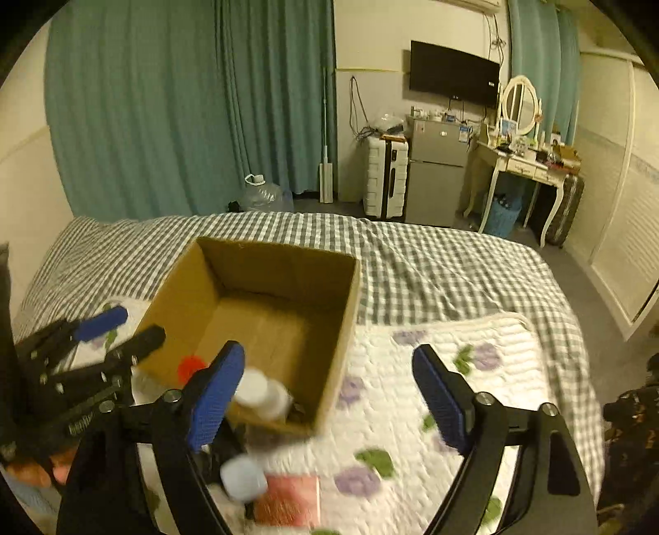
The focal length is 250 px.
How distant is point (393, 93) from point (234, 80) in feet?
4.232

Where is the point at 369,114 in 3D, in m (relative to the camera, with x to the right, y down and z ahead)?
(0.304, -1.249, 1.658)

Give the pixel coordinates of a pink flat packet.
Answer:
[288, 500]

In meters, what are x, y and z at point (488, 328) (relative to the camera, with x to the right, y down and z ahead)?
(0.227, 0.074, 0.307)

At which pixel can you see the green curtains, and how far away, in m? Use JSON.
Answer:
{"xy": [185, 103], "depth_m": 1.169}

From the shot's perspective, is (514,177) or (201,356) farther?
(514,177)

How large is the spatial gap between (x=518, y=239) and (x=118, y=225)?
8.185 feet

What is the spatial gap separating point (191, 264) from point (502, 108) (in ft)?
7.319

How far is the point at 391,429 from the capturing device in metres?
0.241

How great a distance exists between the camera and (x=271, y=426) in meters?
0.172

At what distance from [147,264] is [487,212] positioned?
1968 mm

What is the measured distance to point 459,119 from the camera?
5.012ft

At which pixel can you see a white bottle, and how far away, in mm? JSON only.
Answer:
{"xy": [262, 393], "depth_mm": 196}

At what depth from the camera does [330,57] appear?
140.0 centimetres

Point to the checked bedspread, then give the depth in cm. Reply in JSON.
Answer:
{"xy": [433, 264], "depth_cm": 41.0}

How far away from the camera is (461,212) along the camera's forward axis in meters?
1.947

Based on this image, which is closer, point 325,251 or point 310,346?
point 325,251

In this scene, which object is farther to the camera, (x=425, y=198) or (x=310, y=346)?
(x=425, y=198)

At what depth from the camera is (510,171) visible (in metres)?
1.321

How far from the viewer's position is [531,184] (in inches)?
62.92

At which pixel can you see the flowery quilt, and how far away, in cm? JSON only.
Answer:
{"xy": [391, 391], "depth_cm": 27.6}

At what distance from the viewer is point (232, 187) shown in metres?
2.042
